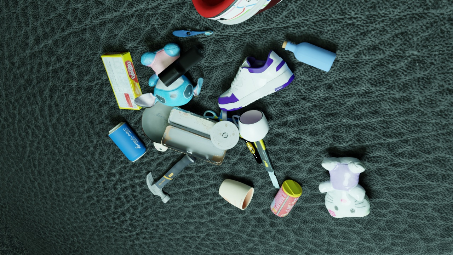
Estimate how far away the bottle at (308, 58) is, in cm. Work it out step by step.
Edge pixels: (283, 43), (333, 63)
Real size across the view ≈ 13.4 cm
Size in the image = √((333 - 283)² + (63 - 43)²) = 54 px
Focal length ≈ 320 px
Depth = focal length × real size / size in the image = 320 × 13.4 / 54 = 79.4 cm
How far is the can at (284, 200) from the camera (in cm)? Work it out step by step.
Edge pixels: (296, 182), (275, 214)
Real size across the view ≈ 13.0 cm
Size in the image = √((296 - 275)² + (214 - 182)²) = 38 px
Depth = focal length × real size / size in the image = 320 × 13.0 / 38 = 109.5 cm
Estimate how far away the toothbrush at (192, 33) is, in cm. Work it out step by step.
Edge pixels: (172, 33), (213, 33)
Real size across the view ≈ 11.6 cm
Size in the image = 213 - 172 = 41 px
Depth = focal length × real size / size in the image = 320 × 11.6 / 41 = 90.5 cm
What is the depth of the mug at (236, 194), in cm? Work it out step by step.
Edge pixels: (220, 185), (250, 200)
Real size across the view ≈ 12.2 cm
Size in the image = √((250 - 220)² + (200 - 185)²) = 34 px
Depth = focal length × real size / size in the image = 320 × 12.2 / 34 = 114.8 cm
